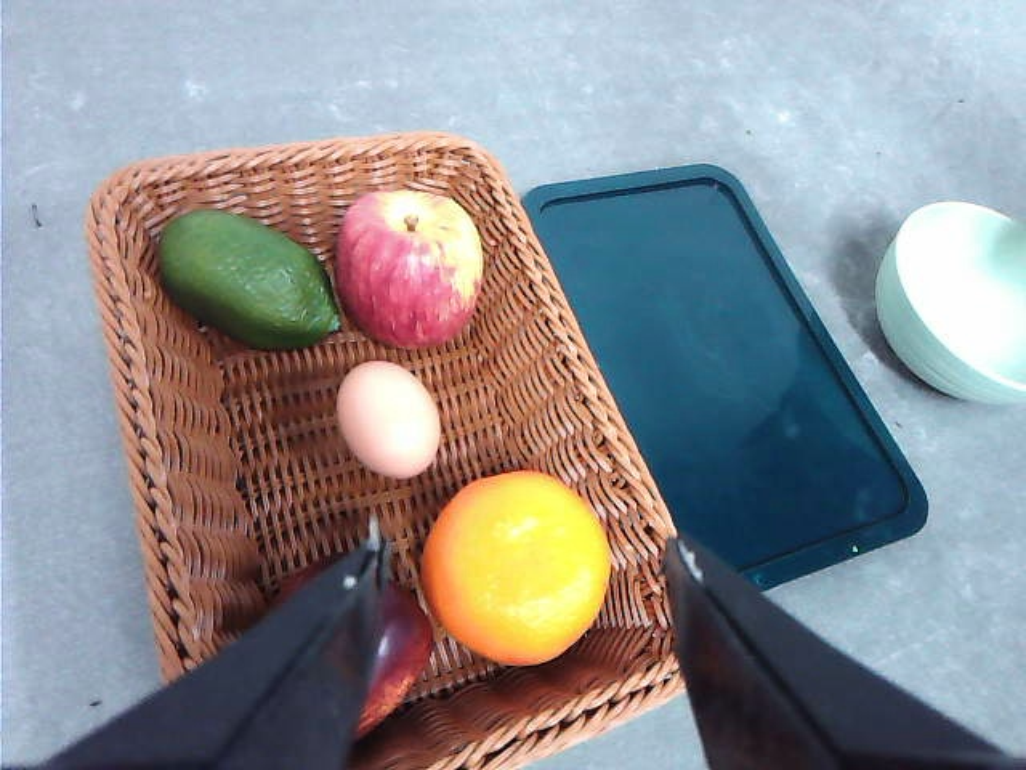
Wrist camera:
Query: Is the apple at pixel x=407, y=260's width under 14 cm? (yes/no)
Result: yes
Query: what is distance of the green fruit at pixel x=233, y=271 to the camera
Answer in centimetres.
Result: 32.4 cm
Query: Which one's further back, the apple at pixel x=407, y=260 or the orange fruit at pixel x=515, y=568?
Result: the apple
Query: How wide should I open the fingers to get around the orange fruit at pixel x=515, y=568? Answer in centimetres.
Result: 7.4 cm
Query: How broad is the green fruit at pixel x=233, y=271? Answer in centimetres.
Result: 5.2 cm
